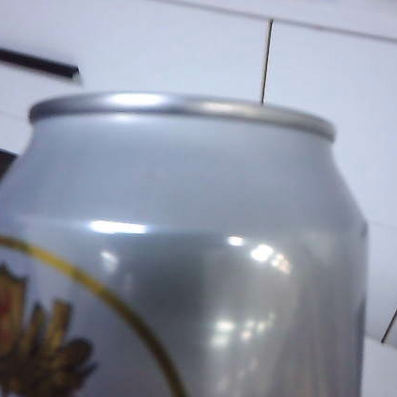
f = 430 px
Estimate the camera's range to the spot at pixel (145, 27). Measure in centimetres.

44.3 cm

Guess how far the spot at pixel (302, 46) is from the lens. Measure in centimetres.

38.0 cm

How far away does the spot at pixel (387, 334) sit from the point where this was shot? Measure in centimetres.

54.3 cm

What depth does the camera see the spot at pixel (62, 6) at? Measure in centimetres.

47.4 cm

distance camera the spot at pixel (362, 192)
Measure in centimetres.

44.1 cm

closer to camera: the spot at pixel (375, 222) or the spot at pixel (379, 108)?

the spot at pixel (379, 108)

